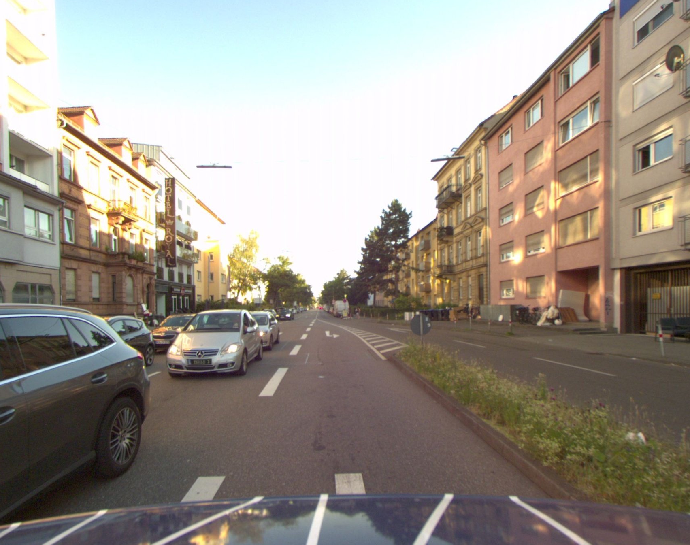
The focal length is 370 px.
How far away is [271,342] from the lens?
1380cm

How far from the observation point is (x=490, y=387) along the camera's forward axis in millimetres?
5994

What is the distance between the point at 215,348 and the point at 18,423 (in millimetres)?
5903

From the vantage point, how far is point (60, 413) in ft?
8.26

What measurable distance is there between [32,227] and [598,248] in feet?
99.5

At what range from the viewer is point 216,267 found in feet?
163

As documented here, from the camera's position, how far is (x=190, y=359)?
7826 millimetres

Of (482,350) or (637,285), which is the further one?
(637,285)

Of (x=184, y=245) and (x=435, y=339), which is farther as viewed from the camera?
(x=184, y=245)

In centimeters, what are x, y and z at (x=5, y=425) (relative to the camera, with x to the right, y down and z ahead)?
(-215, 96, 212)

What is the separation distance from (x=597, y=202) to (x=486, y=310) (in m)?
12.4

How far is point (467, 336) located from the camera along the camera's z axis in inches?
805

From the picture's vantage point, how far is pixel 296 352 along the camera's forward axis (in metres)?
13.5

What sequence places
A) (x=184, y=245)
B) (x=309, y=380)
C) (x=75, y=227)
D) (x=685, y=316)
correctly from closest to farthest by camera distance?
(x=309, y=380) → (x=685, y=316) → (x=75, y=227) → (x=184, y=245)

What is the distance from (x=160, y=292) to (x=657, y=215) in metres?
36.2

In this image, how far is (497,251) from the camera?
3089 cm

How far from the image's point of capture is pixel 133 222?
28682mm

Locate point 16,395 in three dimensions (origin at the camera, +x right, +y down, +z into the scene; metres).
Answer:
(-2.36, 0.88, 2.43)

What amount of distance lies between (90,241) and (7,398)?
26.9 meters

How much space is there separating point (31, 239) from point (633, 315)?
1200 inches

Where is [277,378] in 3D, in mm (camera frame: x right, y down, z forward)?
(-1639, 2557, 8591)

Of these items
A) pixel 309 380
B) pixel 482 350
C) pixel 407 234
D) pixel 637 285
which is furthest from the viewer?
pixel 407 234

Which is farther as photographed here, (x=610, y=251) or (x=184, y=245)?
(x=184, y=245)
